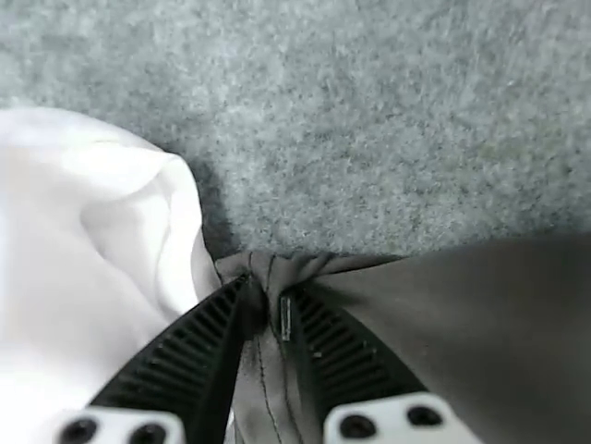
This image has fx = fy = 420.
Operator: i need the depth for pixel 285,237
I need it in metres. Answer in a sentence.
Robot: The distance between the camera and pixel 285,237 comes out to 0.136 m.
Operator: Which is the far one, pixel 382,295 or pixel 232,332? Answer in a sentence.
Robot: Of pixel 382,295 and pixel 232,332, the one sitting further away is pixel 382,295.
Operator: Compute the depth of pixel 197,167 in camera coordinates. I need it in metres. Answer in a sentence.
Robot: The distance between the camera and pixel 197,167 comes out to 0.131 m.
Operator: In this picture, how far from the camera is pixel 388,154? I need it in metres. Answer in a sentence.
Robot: In this image, the depth of pixel 388,154 is roughly 0.128 m.
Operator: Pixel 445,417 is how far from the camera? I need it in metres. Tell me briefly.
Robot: The distance from the camera to pixel 445,417 is 0.073 m.
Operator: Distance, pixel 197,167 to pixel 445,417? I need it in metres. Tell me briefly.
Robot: As the crow flies, pixel 197,167 to pixel 445,417 is 0.095 m.
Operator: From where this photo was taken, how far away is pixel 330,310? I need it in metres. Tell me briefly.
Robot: The camera sees pixel 330,310 at a depth of 0.114 m.
